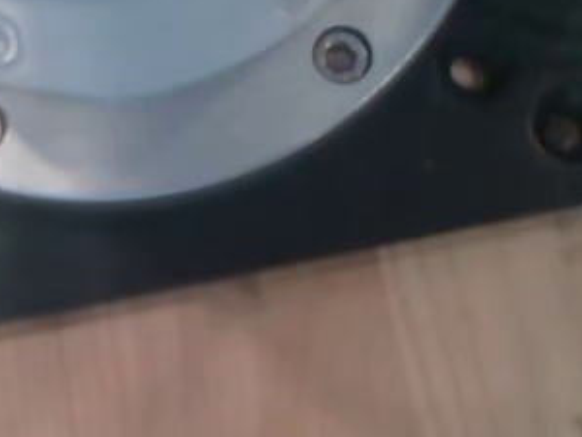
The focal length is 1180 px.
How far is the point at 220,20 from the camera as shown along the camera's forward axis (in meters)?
0.116

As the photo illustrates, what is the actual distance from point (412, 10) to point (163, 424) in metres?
0.071

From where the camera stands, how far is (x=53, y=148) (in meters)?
0.161

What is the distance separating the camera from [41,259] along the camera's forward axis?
0.173 metres

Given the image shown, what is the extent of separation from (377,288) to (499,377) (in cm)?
2.3

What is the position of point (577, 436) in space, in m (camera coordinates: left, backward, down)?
(-0.043, -0.182, 0.033)

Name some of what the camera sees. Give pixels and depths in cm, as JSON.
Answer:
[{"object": "black base plate", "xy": [101, 245], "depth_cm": 16.7}]

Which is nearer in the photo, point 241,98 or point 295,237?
point 241,98

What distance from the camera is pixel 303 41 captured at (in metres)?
0.135

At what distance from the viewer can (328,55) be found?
5.85 inches

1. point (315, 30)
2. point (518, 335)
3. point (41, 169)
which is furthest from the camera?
point (518, 335)

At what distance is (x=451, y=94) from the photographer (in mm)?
171

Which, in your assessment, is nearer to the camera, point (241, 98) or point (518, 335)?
point (241, 98)

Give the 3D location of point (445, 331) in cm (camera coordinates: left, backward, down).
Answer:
(-2.4, -18.3, 1.7)

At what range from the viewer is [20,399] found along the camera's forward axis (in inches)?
6.94

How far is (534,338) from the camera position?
0.183 meters

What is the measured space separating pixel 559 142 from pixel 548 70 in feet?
0.037
